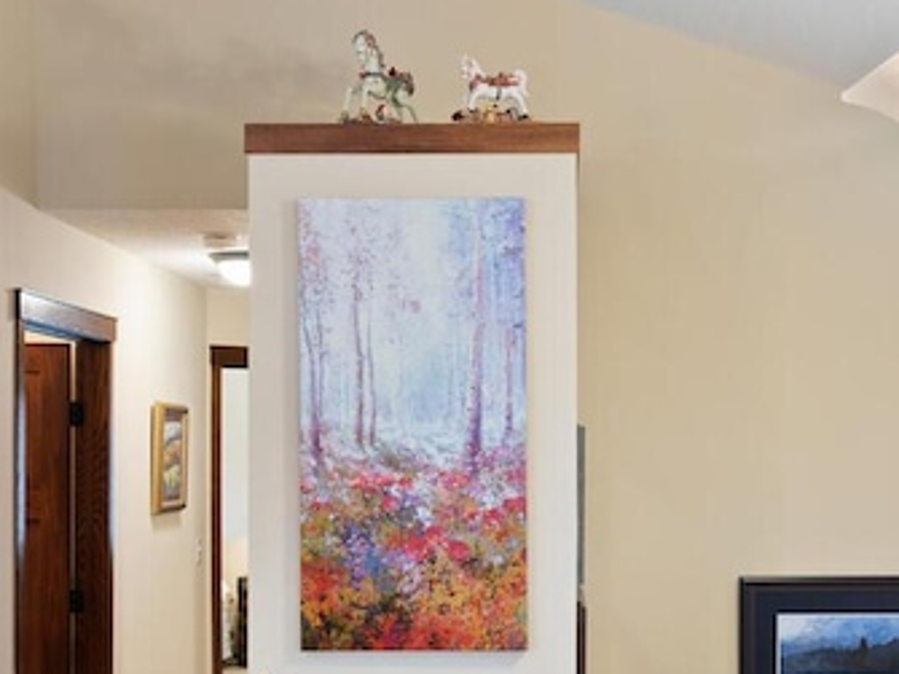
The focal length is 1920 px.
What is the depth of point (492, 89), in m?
4.832
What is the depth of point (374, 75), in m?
4.879
